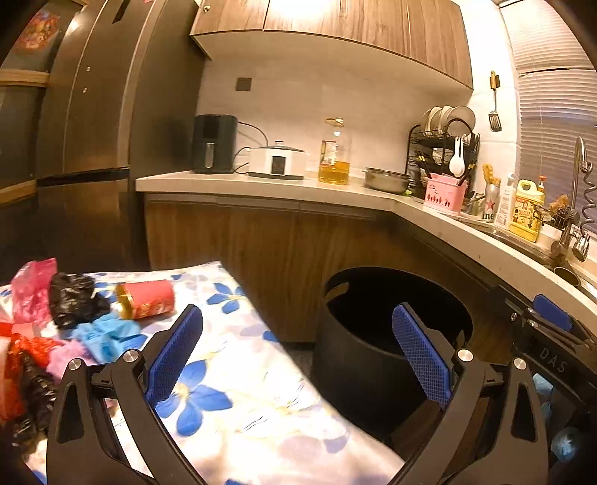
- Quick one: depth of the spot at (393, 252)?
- Roughly 31.7 inches.
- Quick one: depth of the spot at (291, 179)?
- Roughly 39.5 inches.
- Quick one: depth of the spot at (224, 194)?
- Roughly 30.2 inches.
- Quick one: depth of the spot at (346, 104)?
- Roughly 45.8 inches.
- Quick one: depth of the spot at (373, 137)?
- Roughly 48.6 inches.
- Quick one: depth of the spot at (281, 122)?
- Roughly 46.5 inches.
